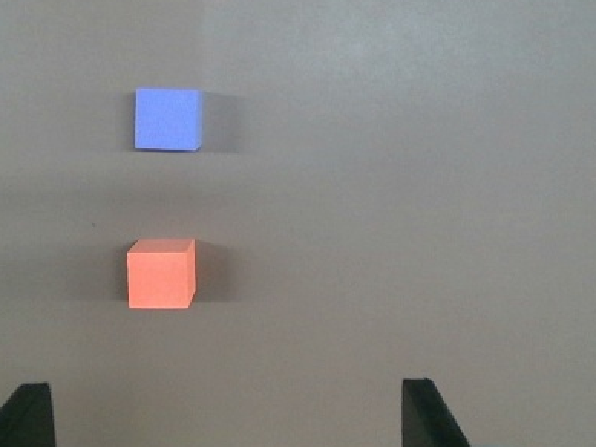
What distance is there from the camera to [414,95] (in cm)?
64.1

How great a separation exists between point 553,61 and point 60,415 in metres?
0.691

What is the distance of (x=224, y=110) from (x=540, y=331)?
0.437 metres

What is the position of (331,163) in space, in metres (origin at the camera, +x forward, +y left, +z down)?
(0.654, -0.037, -0.067)

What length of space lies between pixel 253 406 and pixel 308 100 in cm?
36.1

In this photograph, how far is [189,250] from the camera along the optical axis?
2.069 feet

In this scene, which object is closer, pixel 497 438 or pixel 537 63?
pixel 537 63

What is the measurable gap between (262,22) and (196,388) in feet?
1.393

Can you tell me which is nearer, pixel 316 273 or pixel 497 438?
pixel 316 273

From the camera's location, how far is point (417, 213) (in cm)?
66.8

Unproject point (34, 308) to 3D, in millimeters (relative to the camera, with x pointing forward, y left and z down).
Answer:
(679, 305, 98)

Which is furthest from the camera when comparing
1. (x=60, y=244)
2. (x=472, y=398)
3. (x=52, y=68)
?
(x=472, y=398)

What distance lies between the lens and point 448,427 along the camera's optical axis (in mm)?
127

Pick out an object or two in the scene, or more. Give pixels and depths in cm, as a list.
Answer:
- orange block (160, 273): 60.8 cm

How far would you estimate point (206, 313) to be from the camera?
0.686 metres

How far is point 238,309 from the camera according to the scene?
0.686 m

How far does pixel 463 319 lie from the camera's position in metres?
0.696

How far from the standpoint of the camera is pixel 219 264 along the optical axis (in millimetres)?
674
